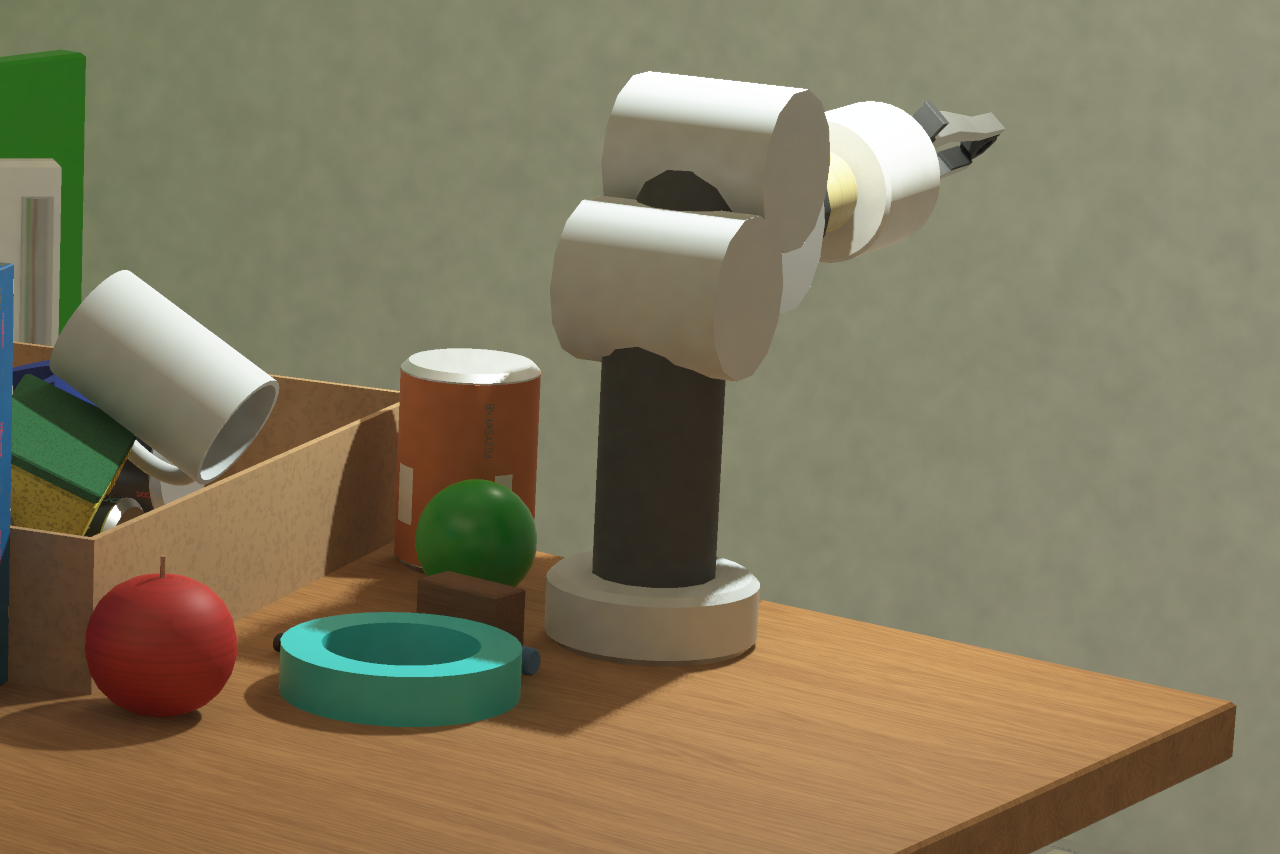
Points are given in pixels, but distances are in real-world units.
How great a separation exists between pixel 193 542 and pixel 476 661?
0.568ft

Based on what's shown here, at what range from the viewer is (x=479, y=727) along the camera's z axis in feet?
6.574

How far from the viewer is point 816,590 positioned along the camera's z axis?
4.859 m

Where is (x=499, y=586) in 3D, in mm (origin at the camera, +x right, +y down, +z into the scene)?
(-69, 79, 2128)

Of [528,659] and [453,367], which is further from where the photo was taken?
[453,367]

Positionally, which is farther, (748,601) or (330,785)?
(748,601)

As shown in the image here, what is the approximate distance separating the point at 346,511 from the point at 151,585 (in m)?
0.307

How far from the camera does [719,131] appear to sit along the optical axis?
2120 mm

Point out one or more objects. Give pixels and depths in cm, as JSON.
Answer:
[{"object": "ball", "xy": [477, 533], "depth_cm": 219.1}, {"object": "mug", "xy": [163, 380], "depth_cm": 217.1}]

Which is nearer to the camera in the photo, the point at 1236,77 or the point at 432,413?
the point at 432,413

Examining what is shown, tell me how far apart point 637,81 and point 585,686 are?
1.014ft

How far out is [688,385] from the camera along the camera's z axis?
2.111 meters

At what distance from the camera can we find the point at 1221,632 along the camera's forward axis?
4.630 metres

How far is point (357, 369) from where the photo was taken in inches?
201.00

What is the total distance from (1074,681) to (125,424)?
49.7cm

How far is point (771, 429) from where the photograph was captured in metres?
4.852

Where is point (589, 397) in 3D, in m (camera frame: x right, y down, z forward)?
(-0.058, -0.034, 4.959)

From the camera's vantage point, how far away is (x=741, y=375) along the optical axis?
2116 mm
